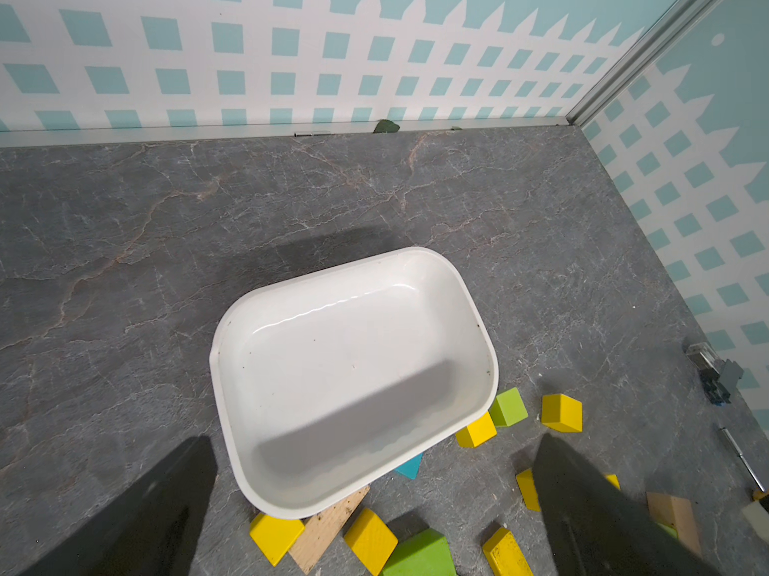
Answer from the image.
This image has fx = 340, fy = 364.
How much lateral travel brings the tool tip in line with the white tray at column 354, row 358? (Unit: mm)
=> Left: 16 mm
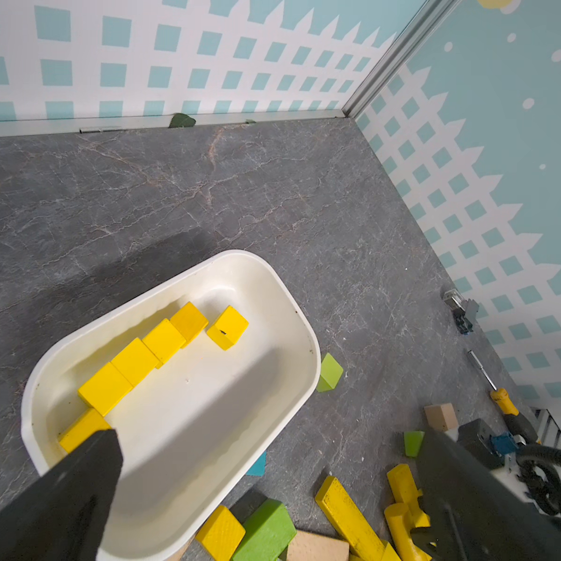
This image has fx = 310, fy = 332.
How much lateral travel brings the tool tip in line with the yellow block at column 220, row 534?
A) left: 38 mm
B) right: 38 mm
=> A
